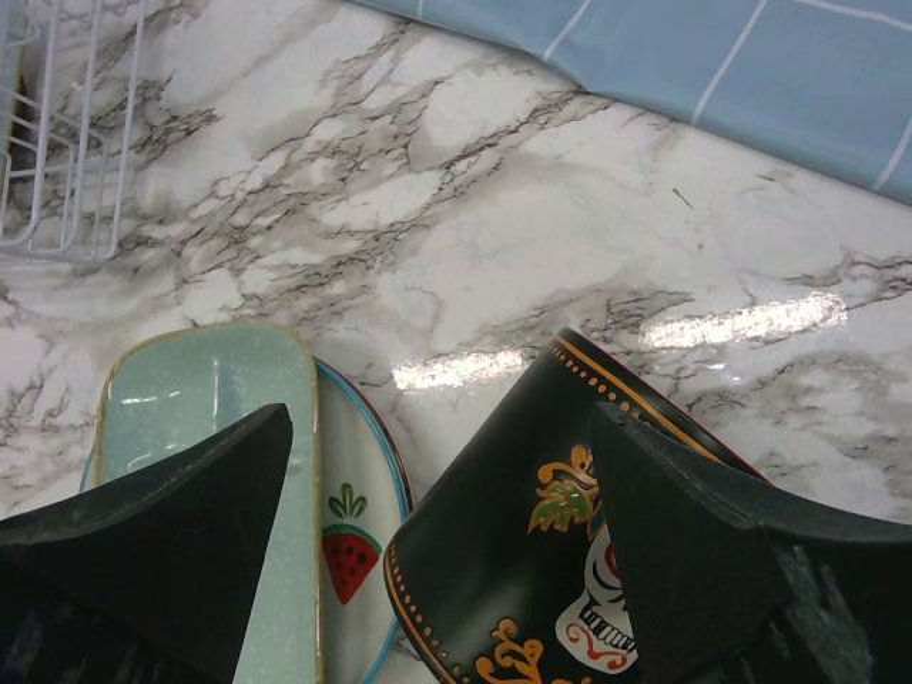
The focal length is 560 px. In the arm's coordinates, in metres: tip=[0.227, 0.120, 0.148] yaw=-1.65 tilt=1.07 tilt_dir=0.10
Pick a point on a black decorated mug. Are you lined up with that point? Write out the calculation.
Black decorated mug: pixel (502, 570)
Spot straight below the gripper: (489, 424)
Error right in the picture ≈ 0.008 m
Error up in the picture ≈ -0.046 m
Picture right, in the arm's axes = (cos(yaw), sin(yaw)) = (cos(-1.65), sin(-1.65)) = (-0.079, -0.997)
Picture up, in the arm's axes = (-sin(yaw), cos(yaw)) = (0.997, -0.079)
Move = error right × picture right + error up × picture up = 0.008 × (-0.079, -0.997) + (-0.046) × (0.997, -0.079) = (-0.046, -0.004) m
Goal = tip + move = (0.227, 0.120) + (-0.046, -0.004) = (0.181, 0.116) m
Length of the move = √((-0.046)² + (-0.004)²) = 0.046 m
Lined up (within 0.02 m)? 0.046 ≥ 0.02, so no
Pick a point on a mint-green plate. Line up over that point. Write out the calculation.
Mint-green plate: pixel (178, 388)
Spot straight below the gripper: (489, 424)
Error right in the picture ≈ -0.183 m
Error up in the picture ≈ 0.023 m
Picture right, in the arm's axes = (cos(yaw), sin(yaw)) = (cos(-1.65), sin(-1.65)) = (-0.079, -0.997)
Picture up, in the arm's axes = (-sin(yaw), cos(yaw)) = (0.997, -0.079)
Move = error right × picture right + error up × picture up = -0.183 × (-0.079, -0.997) + 0.023 × (0.997, -0.079) = (0.037, 0.181) m
Goal = tip + move = (0.227, 0.120) + (0.037, 0.181) = (0.264, 0.301) m
Length of the move = √(0.037² + 0.181²) = 0.185 m
Lined up to begin with (within 0.02 m)? 0.185 ≥ 0.02, so no
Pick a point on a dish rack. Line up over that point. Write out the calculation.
Dish rack: pixel (67, 77)
Spot straight below the gripper: (489, 424)
Error right in the picture ≈ -0.336 m
Error up in the picture ≈ 0.260 m
Picture right, in the arm's axes = (cos(yaw), sin(yaw)) = (cos(-1.65), sin(-1.65)) = (-0.079, -0.997)
Picture up, in the arm's axes = (-sin(yaw), cos(yaw)) = (0.997, -0.079)
Move = error right × picture right + error up × picture up = -0.336 × (-0.079, -0.997) + 0.260 × (0.997, -0.079) = (0.286, 0.314) m
Goal = tip + move = (0.227, 0.120) + (0.286, 0.314) = (0.513, 0.434) m
Length of the move = √(0.286² + 0.314²) = 0.425 m
Lined up to begin with (within 0.02 m)? 0.425 ≥ 0.02, so no
